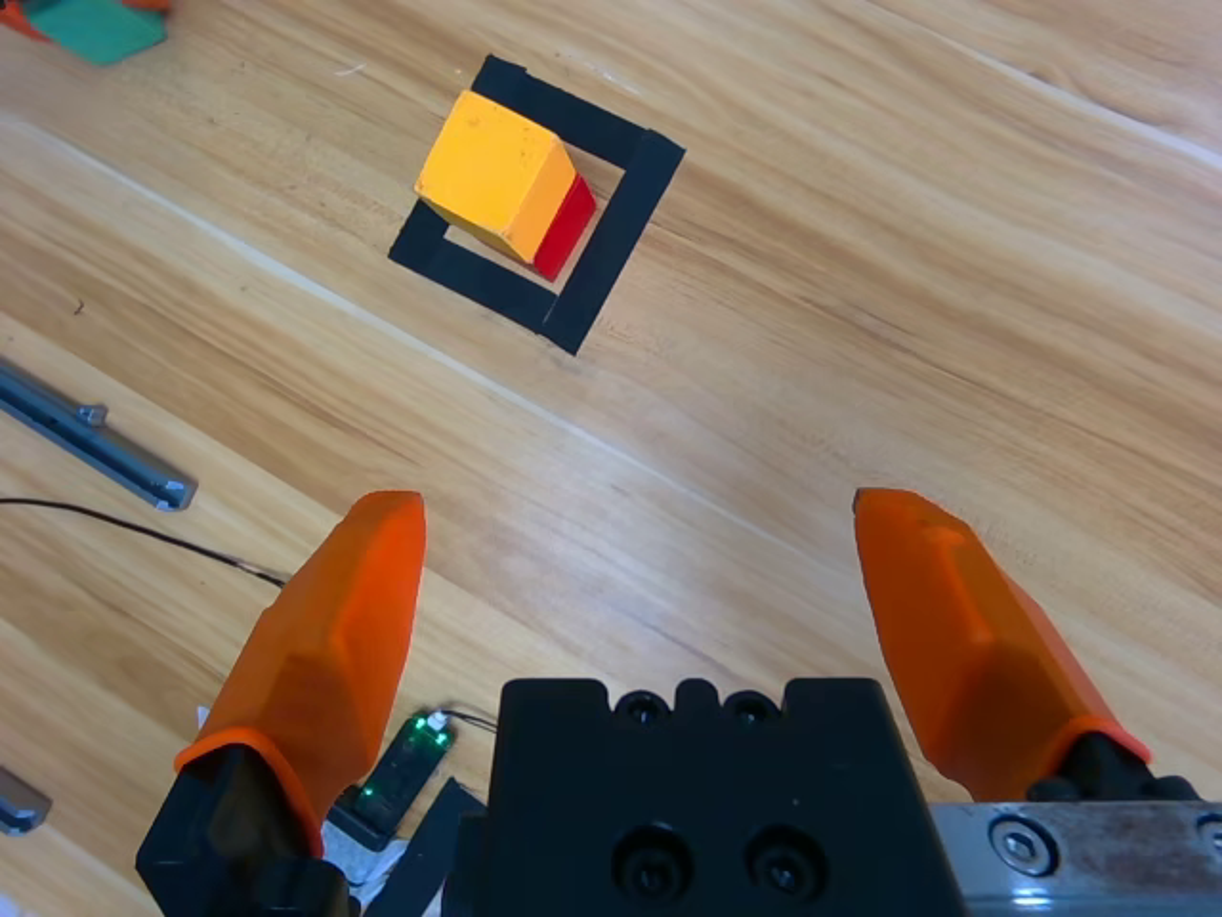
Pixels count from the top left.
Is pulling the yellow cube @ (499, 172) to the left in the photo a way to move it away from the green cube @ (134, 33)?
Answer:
no
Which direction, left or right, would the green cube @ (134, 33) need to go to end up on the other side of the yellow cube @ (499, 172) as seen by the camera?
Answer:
right
